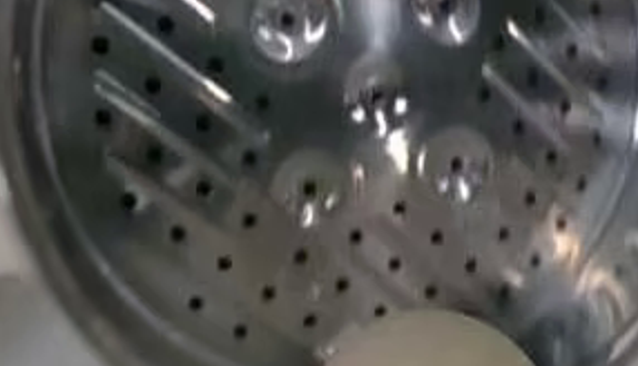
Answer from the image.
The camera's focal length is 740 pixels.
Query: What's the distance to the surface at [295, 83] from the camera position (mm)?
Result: 333
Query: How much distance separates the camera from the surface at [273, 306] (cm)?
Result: 34.5
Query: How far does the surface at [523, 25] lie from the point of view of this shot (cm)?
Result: 35.0
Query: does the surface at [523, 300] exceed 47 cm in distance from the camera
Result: nope
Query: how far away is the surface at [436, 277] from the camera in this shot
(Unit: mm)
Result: 357
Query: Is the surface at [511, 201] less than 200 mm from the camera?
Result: nope
